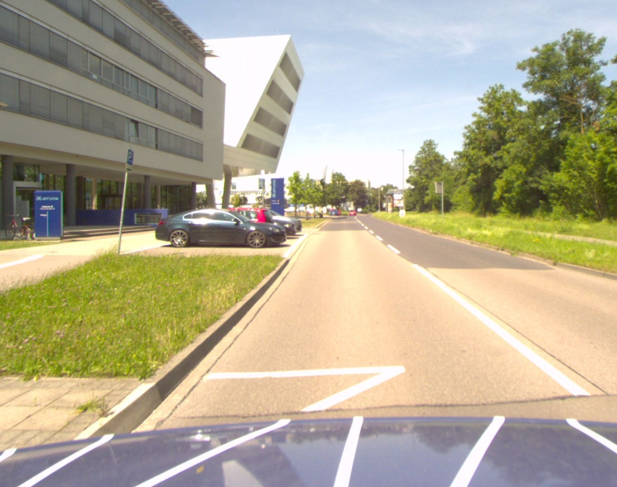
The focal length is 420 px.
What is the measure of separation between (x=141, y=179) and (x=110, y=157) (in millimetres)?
12025

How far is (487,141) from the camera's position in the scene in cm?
5045

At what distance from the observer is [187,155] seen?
39.7 m

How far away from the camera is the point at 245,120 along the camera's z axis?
2191 inches

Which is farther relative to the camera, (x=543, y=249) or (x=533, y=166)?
(x=533, y=166)

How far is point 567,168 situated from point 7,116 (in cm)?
4001

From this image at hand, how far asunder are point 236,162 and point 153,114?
2482 cm

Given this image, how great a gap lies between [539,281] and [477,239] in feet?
29.7

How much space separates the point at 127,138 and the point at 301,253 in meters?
22.3

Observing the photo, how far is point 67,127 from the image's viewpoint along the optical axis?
25340 mm

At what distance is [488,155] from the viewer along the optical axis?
48.1 meters

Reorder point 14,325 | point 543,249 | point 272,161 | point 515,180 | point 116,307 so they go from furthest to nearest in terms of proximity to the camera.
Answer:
1. point 272,161
2. point 515,180
3. point 543,249
4. point 116,307
5. point 14,325

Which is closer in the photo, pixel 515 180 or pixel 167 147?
pixel 167 147

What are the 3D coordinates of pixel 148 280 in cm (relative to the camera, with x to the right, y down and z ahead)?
(-317, 70, 905)

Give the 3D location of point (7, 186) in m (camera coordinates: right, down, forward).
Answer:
(-15.08, -2.99, 23.08)

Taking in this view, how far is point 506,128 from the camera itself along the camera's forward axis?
4722 centimetres

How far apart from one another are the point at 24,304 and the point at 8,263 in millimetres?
7065

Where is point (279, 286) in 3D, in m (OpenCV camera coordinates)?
(-0.54, 0.88, 9.08)

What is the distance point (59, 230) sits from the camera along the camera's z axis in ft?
59.5

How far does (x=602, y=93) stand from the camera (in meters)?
34.2

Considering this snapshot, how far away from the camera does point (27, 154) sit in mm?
23841

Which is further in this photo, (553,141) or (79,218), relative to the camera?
(553,141)

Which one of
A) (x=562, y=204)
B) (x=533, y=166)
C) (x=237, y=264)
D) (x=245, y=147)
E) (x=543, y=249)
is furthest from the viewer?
(x=245, y=147)
